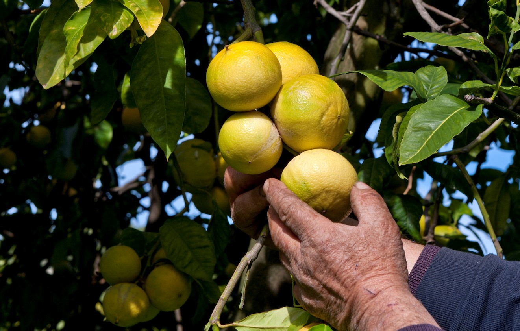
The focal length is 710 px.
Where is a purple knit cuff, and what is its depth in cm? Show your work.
Position in the image: (421, 266)
Opposite edges: (409, 290), (433, 245)
Apparent size = sqrt((433 - 409)^2 + (290 - 245)^2) = 51 px
Physical size: about 5.7 cm
Depth = focal length * physical size / apparent size = 710 * 5.7 / 51 = 79.4 cm
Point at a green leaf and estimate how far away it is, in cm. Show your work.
Position in the image: (161, 86)
Opposite edges: (163, 21), (166, 158)
Apparent size = sqrt((166 - 163)^2 + (158 - 21)^2) = 137 px
Physical size: about 14.2 cm
Depth = focal length * physical size / apparent size = 710 * 14.2 / 137 = 73.6 cm
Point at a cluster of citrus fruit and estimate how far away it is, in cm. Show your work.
Position in the image: (284, 120)
Opposite edges: (231, 44), (349, 211)
Apparent size = sqrt((349 - 231)^2 + (211 - 44)^2) = 204 px
Physical size: about 19.8 cm
Depth = focal length * physical size / apparent size = 710 * 19.8 / 204 = 68.9 cm
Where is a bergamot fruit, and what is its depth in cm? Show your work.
Position in the image: (310, 113)
Opposite edges: (281, 87), (341, 137)
Apparent size = sqrt((341 - 281)^2 + (137 - 87)^2) = 78 px
Physical size: about 7.6 cm
Depth = focal length * physical size / apparent size = 710 * 7.6 / 78 = 69.2 cm
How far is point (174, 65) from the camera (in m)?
0.74
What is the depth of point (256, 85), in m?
0.67
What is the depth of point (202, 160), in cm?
100.4
